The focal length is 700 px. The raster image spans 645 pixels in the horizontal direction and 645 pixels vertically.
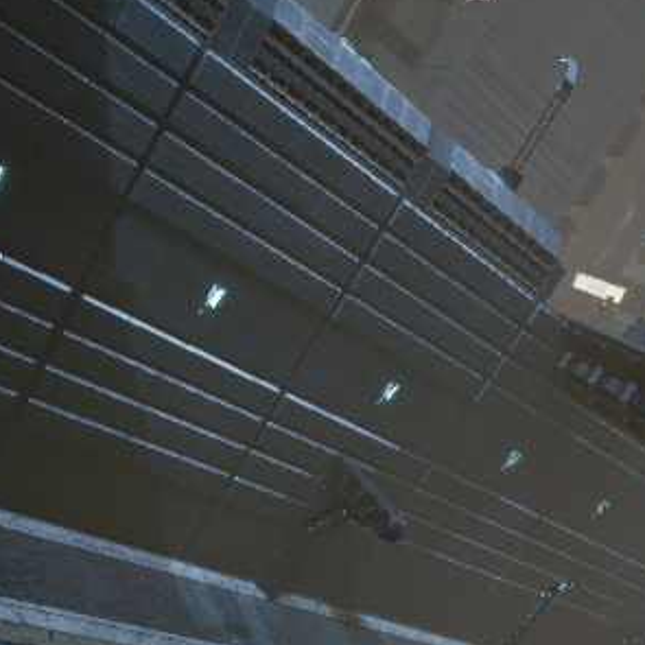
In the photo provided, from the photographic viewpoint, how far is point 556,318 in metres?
22.3

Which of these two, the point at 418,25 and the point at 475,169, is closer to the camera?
the point at 475,169

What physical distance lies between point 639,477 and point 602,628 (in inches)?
306

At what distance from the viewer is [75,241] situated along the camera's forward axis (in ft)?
53.5

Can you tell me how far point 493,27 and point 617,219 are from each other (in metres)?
32.3

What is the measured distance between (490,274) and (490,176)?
9.09 ft

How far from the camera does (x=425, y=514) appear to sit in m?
22.7

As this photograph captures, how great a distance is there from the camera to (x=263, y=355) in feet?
62.1

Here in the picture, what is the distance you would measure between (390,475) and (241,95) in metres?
11.7

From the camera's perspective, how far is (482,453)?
23135 millimetres

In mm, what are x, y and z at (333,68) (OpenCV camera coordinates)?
(270, -5812, 17855)

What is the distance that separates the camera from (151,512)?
1898 cm

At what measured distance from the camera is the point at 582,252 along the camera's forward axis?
59658 mm

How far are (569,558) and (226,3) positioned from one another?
22312mm

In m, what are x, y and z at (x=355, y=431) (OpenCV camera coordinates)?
(0.99, 3.35, 20.58)

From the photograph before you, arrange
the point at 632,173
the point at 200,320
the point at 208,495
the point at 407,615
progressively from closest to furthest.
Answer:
the point at 200,320, the point at 208,495, the point at 407,615, the point at 632,173

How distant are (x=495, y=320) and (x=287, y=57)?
9.37m

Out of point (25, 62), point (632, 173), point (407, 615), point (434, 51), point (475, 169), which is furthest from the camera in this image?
point (632, 173)

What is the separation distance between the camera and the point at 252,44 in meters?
16.9

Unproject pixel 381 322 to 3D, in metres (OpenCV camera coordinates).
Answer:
(1.66, 0.13, 19.83)

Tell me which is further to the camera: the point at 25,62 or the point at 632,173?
the point at 632,173

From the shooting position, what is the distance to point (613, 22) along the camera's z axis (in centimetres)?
3313

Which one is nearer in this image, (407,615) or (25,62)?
(25,62)
